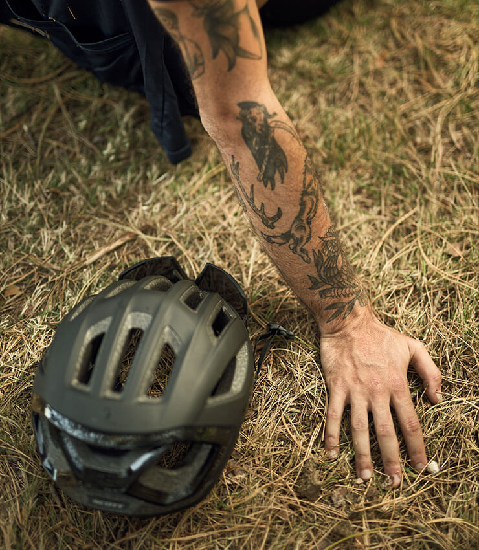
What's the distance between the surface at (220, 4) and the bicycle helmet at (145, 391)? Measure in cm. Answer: 35.5
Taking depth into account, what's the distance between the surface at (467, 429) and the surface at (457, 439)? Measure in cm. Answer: 1.5
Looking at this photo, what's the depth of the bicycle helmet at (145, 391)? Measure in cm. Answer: 52.7
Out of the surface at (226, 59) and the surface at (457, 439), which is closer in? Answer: surface at (226, 59)
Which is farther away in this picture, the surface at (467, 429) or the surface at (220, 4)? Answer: surface at (467, 429)
